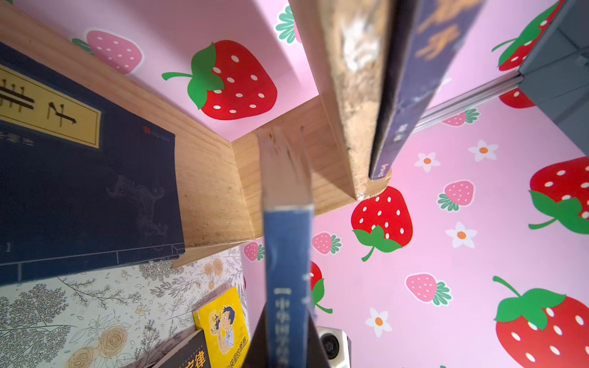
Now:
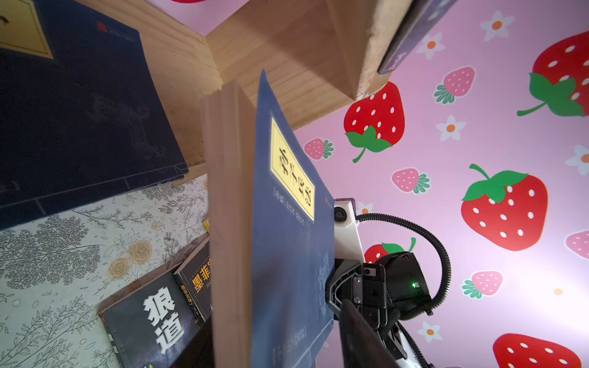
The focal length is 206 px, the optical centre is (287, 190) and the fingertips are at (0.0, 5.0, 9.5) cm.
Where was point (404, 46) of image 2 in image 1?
[382, 159]
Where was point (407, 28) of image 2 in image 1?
[379, 145]
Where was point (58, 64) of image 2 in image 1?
[100, 152]
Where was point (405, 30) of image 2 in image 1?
[378, 147]
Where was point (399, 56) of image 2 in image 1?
[383, 166]
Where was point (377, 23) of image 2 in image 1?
[349, 140]
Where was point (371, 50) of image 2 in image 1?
[354, 160]
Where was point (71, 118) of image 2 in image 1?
[89, 191]
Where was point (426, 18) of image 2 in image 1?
[392, 139]
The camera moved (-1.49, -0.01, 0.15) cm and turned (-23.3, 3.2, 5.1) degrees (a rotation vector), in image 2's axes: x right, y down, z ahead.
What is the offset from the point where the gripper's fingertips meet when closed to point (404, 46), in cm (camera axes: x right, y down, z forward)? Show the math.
Match in image 1: (382, 159)
Lens distortion: small
Without the rotation = (382, 159) rotated by (23.3, -3.2, -5.1) degrees = (375, 54)
Parallax in x = 375 − 404 = -29 px
Pixels from centre = 375 − 287 = 88 px
Depth = (focal length × move right − pixels from centre × move ahead) / parallax = (206 × (-1.49) − 88 × 0.15) / (-29) = (-306.94 − 13.2) / (-29) = -320.14 / (-29) = 11.0 cm
Right of the camera ≈ 6.2 cm
Down from the camera ≈ -7.2 cm
Offset = (right, down, depth) − fingertips = (6.2, -7.2, 11.0) − (0.0, 5.0, 9.5) = (6.2, -12.2, 1.5) cm
Would the fingertips close on that exact spot? no
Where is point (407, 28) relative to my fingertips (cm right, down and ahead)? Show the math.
Match in image 1: (379, 145)
Lens distortion: small
Without the rotation = (379, 145) rotated by (23.3, -3.2, -5.1) degrees = (374, 35)
Parallax in x = 374 − 407 = -33 px
Pixels from centre = 374 − 287 = 87 px
Depth = (focal length × move right − pixels from centre × move ahead) / parallax = (206 × (-1.49) − 87 × 0.15) / (-33) = (-306.94 − 13.05) / (-33) = -319.99 / (-33) = 9.7 cm
Right of the camera ≈ 5.7 cm
Down from the camera ≈ -7.2 cm
Offset = (right, down, depth) − fingertips = (5.7, -7.2, 9.7) − (0.0, 5.0, 9.5) = (5.7, -12.2, 0.2) cm
Would the fingertips close on that exact spot? no
